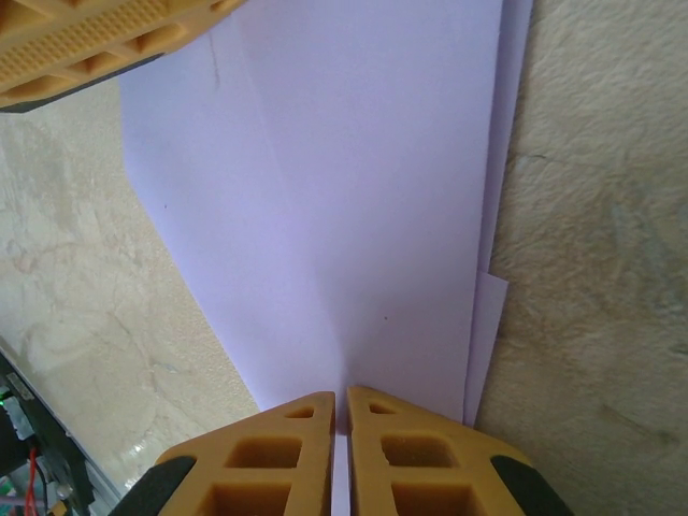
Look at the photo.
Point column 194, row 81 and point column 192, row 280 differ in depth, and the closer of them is point column 194, row 81.
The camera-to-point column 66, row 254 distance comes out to 18.4 centimeters.
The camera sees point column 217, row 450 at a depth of 6.6 centimeters.
